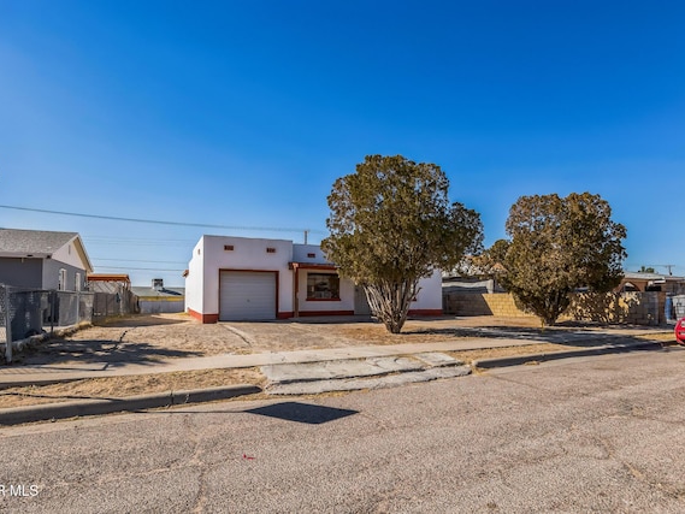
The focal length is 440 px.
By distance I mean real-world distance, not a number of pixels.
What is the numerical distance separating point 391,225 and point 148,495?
406 inches

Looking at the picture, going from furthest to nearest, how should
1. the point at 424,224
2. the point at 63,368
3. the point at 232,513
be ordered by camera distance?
the point at 424,224
the point at 63,368
the point at 232,513

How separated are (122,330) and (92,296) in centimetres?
457

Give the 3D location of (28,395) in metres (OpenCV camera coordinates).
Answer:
(-4.25, 1.87, 5.99)

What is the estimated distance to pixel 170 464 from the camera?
3867 millimetres

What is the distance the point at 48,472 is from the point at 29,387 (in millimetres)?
3481

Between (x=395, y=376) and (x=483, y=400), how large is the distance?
6.48 ft

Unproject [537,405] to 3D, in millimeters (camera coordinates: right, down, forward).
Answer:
(2568, 1949, 5868)

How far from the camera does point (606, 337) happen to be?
13.1 meters

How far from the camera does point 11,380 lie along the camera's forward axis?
6.52 m

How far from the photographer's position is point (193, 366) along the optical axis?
8029 mm

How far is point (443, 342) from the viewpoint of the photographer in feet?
38.5

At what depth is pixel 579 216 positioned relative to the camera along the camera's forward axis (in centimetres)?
1620

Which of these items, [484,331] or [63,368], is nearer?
[63,368]

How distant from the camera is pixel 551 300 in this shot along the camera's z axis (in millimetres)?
17288

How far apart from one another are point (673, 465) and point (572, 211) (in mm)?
14118

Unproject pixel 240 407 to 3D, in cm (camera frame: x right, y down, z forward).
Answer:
(-135, 199, 587)

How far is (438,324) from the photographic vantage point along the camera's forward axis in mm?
18261

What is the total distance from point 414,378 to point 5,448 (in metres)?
5.63

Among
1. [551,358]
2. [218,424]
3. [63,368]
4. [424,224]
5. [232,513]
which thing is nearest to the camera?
[232,513]

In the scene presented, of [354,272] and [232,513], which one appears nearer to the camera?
[232,513]

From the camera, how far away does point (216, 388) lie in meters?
6.44

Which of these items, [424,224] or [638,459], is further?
[424,224]
